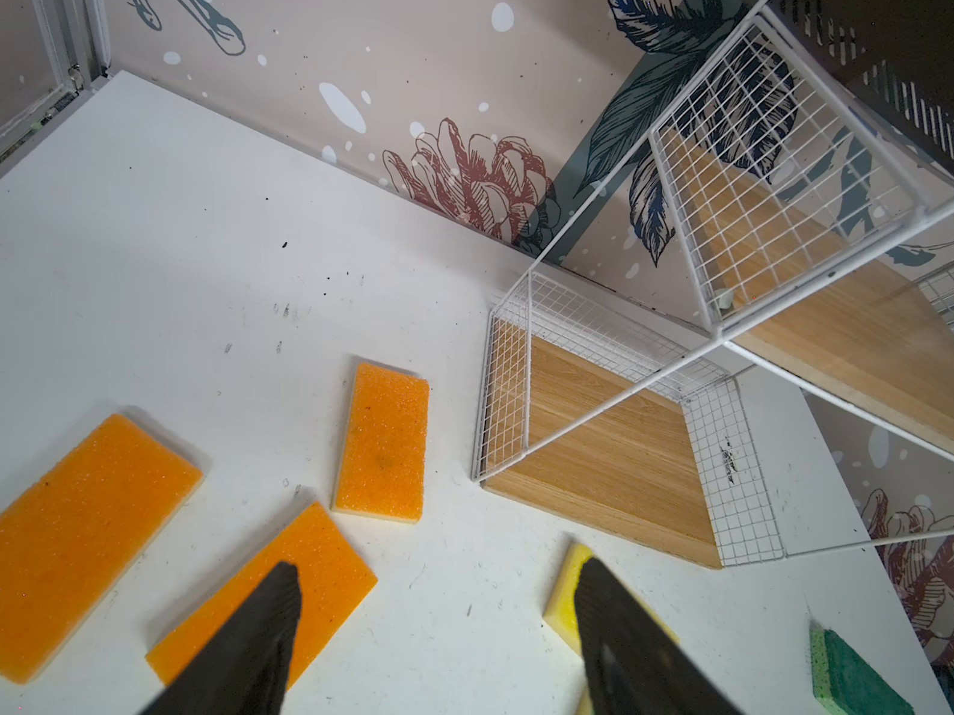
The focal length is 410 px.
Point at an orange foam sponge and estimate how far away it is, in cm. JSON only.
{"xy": [11, 596], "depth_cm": 20.7}
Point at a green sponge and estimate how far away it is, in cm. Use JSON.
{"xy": [853, 691], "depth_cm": 41.5}
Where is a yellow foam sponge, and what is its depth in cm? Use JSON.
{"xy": [560, 616], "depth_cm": 32.9}
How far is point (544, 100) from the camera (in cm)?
47.2
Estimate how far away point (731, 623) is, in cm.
41.8
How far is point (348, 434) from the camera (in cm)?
32.4
